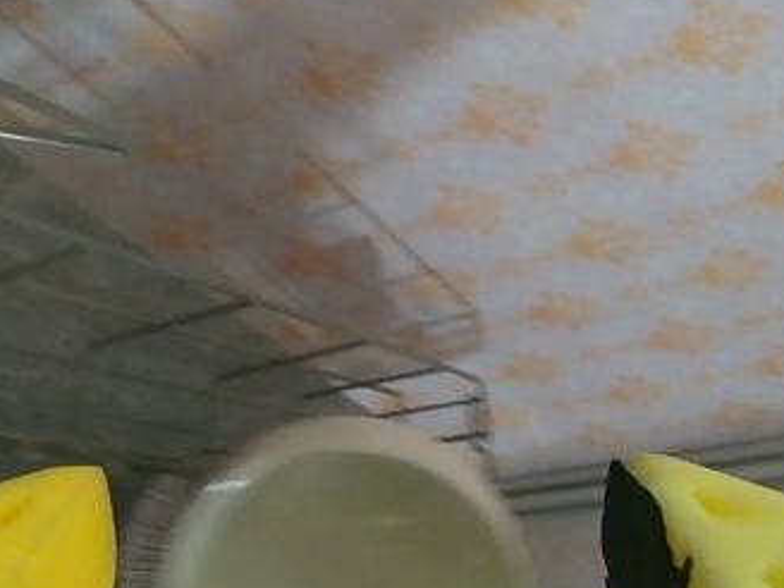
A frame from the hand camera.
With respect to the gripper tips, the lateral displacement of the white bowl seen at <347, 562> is 0.4 centimetres to the left.
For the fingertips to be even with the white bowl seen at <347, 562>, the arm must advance 16.5 centimetres.
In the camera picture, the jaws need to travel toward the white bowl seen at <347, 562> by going down.
